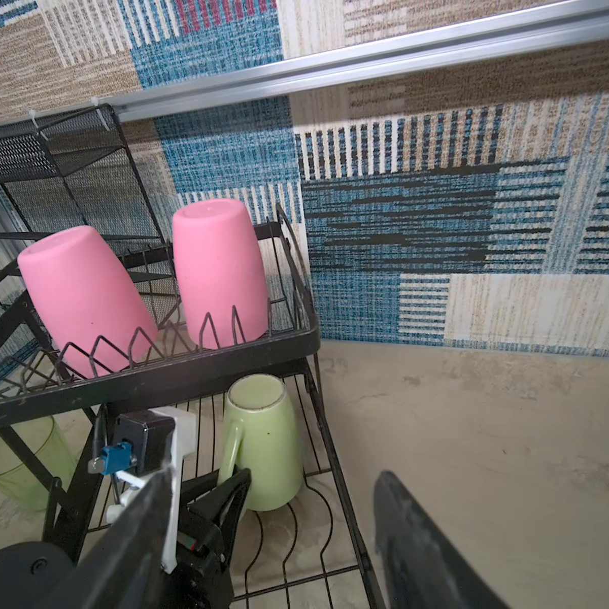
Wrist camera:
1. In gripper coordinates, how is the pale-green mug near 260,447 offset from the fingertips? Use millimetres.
Left by 14 millimetres, down by 169 millimetres, forward by 168 millimetres
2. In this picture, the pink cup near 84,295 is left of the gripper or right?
Left
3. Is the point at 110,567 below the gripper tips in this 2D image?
Yes
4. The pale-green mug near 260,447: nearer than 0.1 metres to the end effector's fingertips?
No
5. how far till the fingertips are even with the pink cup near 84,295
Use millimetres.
173 millimetres
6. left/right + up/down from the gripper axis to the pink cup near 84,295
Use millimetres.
Left by 147 millimetres, down by 25 millimetres
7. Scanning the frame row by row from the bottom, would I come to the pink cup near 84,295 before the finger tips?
No
